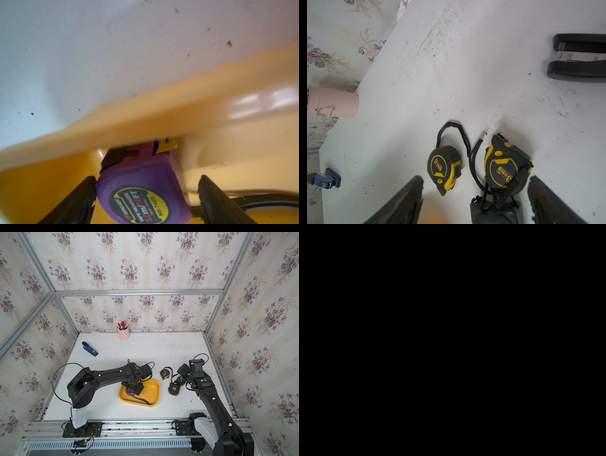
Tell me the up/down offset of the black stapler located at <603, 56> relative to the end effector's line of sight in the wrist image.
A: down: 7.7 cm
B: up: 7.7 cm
B: up: 7.7 cm
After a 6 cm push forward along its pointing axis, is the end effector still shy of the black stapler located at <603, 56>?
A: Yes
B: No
A: Yes
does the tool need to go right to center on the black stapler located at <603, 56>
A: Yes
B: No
A: Yes
